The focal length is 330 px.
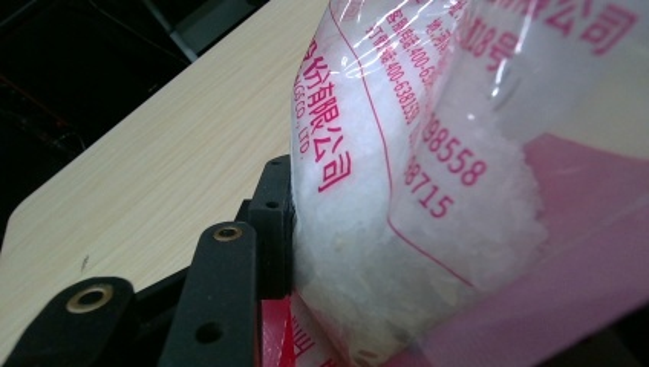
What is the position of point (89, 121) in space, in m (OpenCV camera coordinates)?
(-1.108, -0.294, 1.555)

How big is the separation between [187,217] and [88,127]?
5.521ft

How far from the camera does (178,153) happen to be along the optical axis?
1.086ft

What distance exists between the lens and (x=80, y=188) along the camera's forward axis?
0.379m

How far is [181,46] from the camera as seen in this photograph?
1.441 meters

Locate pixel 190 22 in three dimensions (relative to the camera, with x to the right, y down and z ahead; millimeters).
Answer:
(-581, -703, 1434)

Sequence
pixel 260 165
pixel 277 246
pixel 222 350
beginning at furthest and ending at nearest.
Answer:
1. pixel 260 165
2. pixel 277 246
3. pixel 222 350

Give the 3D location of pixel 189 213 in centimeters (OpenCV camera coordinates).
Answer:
(-11.0, 2.4, 26.9)

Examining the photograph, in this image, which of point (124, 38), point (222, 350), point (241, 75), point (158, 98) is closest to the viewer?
point (222, 350)

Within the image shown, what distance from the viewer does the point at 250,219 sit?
0.249 feet

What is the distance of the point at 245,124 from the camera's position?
308 mm

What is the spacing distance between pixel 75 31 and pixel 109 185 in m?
1.382

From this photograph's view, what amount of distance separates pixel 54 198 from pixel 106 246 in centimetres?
17.2

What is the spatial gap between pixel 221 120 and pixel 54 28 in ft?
4.715

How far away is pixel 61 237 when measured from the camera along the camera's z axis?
1.092 feet

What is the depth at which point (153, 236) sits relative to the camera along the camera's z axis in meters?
0.271

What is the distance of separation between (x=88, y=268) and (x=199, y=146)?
14.2 centimetres

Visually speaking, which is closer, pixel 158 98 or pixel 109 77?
pixel 158 98

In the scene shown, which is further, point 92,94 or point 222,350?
point 92,94

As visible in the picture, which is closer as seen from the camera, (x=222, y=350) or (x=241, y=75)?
(x=222, y=350)

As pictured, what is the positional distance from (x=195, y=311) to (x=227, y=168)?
0.240m

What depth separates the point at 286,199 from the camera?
7.9 centimetres

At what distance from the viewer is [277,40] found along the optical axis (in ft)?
1.263
